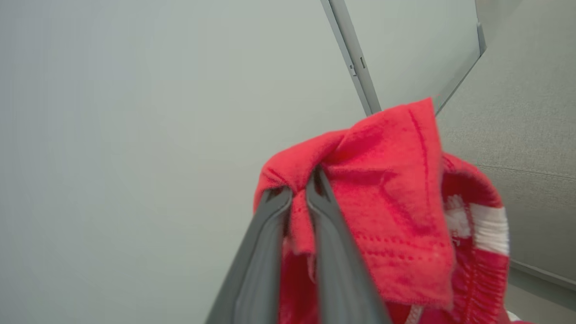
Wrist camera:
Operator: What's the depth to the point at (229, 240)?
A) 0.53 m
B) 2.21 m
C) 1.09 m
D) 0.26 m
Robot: A
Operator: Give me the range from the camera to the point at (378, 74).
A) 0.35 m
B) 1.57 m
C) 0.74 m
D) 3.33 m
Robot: C
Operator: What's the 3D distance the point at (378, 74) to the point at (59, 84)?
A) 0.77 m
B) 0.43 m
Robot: A
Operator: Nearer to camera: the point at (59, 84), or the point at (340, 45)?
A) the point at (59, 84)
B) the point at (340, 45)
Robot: A
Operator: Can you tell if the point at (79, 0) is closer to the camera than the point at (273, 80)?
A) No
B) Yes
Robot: B
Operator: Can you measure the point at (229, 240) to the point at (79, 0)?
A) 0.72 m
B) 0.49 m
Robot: B
